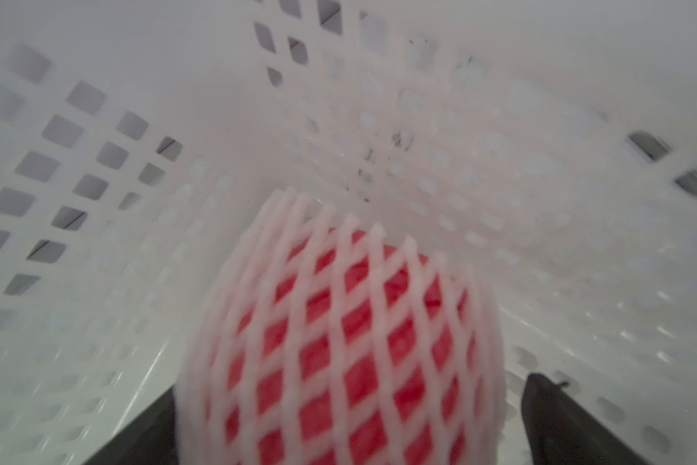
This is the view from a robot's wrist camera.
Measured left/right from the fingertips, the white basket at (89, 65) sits 7.1 cm to the left.
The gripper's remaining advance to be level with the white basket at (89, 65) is 3.1 cm.
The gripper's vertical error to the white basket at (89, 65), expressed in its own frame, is 7.8 cm up.
